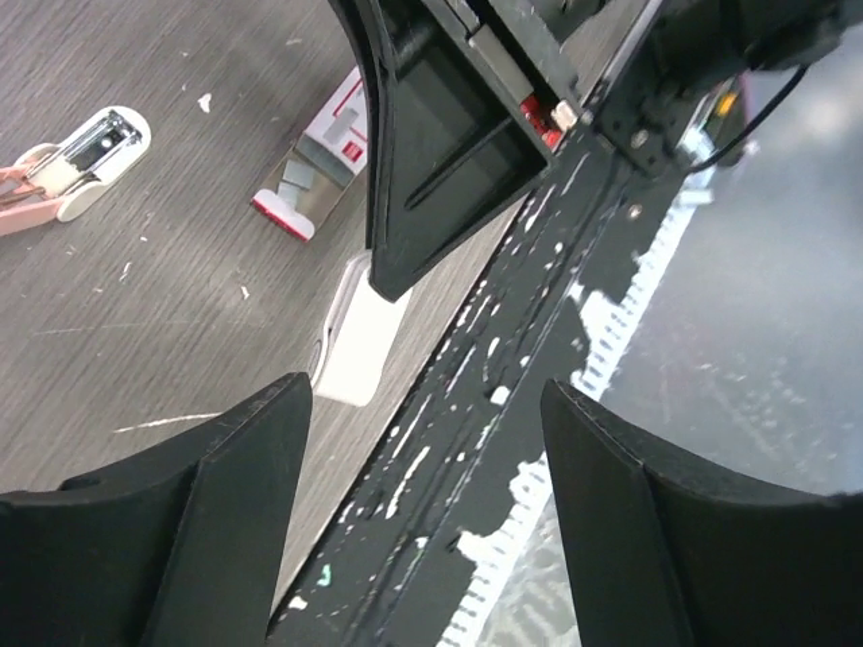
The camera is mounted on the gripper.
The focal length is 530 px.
Prompt: Please say distance from gripper finger tip until the stapler at <360, 324>. No need to be exact.
Response: 68 mm.

